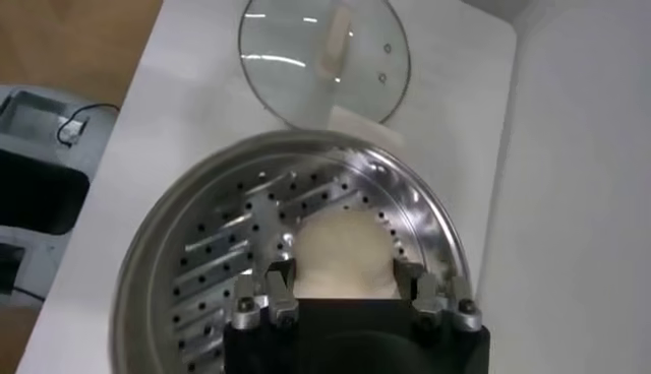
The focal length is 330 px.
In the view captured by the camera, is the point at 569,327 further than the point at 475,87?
No

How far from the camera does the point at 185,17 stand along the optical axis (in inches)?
19.74

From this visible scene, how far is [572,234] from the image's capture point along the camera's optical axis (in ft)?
1.379

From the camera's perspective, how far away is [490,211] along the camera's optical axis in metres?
0.563

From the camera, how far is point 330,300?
0.165 metres

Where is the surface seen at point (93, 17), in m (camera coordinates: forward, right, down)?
(1.144, -0.819, -0.592)

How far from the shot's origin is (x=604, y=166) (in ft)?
1.336

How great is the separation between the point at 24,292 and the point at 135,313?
83.9 centimetres

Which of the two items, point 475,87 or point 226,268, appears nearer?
point 226,268

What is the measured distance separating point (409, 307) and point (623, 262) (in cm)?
34.4

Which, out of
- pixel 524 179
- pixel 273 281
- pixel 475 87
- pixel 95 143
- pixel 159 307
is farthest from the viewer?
pixel 95 143

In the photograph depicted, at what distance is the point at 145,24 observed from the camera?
3.872 feet

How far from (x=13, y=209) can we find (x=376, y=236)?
0.861 m

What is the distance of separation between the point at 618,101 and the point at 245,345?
51.7 centimetres

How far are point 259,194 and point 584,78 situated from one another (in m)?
0.486

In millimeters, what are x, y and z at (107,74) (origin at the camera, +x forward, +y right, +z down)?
(1130, -760, -390)

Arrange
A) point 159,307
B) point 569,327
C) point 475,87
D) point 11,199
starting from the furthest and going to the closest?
point 11,199
point 475,87
point 569,327
point 159,307

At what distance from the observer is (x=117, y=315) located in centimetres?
24.1

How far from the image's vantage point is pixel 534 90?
559 millimetres

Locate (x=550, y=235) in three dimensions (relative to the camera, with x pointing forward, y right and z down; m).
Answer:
(0.450, 0.302, 0.064)

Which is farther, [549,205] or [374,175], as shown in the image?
[549,205]

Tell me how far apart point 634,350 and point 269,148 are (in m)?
0.405

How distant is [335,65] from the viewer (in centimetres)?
53.3
